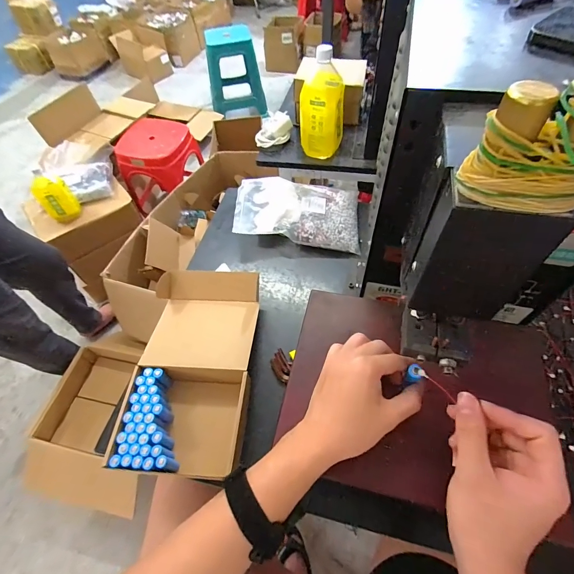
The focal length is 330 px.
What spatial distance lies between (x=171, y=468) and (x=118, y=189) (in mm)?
1202

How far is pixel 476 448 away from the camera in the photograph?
26.2 centimetres

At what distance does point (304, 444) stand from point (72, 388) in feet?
3.400

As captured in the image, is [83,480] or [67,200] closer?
[83,480]

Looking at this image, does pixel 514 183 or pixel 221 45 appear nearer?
pixel 514 183

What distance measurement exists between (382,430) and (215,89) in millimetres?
2455

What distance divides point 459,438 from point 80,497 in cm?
126.7

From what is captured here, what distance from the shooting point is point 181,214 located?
121.5 cm

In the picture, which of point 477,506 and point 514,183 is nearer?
point 514,183

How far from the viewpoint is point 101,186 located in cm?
130.2

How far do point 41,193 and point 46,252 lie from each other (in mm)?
265

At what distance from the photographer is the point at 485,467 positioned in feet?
0.837

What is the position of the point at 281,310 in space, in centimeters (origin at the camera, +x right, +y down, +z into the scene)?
(-1.0, 4.2, 58.5)

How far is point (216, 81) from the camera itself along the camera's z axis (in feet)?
7.041

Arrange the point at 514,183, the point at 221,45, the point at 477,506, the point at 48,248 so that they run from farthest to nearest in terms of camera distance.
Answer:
the point at 221,45 → the point at 48,248 → the point at 477,506 → the point at 514,183

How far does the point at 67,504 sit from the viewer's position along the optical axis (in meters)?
1.043

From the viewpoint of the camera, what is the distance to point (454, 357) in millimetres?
289

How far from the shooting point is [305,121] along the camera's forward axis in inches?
27.41

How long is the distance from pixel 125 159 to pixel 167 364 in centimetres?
128.9

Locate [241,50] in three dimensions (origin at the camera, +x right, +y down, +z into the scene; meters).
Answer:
(-0.288, -1.501, 2.076)

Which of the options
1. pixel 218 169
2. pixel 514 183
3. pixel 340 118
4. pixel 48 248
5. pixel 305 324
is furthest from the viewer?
pixel 218 169

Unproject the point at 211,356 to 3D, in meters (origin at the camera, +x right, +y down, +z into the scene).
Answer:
(-0.111, 0.104, 0.484)

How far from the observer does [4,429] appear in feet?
3.909
